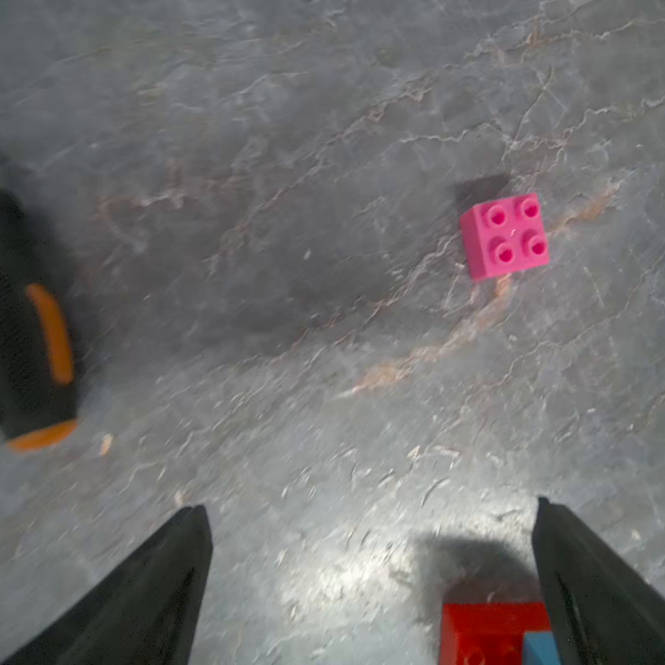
> Checking: how far is the pink brick from my camera right now? Reply in plain English.
Measured from the camera, the pink brick is 14.9 centimeters away.
> Quick check: how far is the black-and-orange screwdriver located at (13, 311) from the pink brick located at (505, 236)? Reply in plain English.
Between the black-and-orange screwdriver and the pink brick, the distance is 16.8 centimeters.
> What does the pink brick measure across? Reply in plain English.
Side to side, the width of the pink brick is about 3.3 centimeters.
> What's the range from the camera to the black-and-orange screwdriver? Reply in plain English.
The distance from the camera to the black-and-orange screwdriver is 11.0 centimeters.
